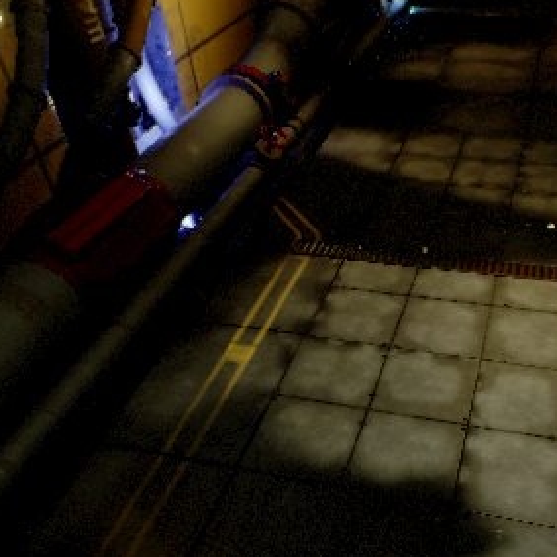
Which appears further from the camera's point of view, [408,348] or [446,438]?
[408,348]

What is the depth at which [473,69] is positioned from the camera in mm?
10683

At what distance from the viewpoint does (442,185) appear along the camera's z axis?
24.4 ft

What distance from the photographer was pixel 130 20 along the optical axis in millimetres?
7109

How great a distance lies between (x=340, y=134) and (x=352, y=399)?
515 cm

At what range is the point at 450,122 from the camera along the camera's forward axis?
8.97m

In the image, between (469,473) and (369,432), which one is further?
(369,432)

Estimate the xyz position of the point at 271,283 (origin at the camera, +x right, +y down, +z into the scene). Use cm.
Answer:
(-3, 9, 615)

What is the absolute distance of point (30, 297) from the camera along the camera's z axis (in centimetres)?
509

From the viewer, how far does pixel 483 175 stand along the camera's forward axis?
7545mm

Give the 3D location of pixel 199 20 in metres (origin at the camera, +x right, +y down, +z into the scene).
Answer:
(-0.97, -3.36, 9.53)

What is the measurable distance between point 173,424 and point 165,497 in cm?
68

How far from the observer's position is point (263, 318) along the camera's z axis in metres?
5.69

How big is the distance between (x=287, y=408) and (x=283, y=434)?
26 centimetres

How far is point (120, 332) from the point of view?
5293 millimetres

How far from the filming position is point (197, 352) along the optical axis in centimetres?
541

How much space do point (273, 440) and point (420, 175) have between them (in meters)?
4.41

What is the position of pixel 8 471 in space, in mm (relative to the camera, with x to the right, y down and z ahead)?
(-1733, 1288, 4195)

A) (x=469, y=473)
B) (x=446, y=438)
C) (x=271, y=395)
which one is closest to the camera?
(x=469, y=473)

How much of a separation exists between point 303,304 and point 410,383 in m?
1.43

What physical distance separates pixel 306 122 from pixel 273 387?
16.0 feet

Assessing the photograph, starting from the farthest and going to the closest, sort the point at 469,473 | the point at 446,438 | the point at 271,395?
the point at 271,395 > the point at 446,438 > the point at 469,473
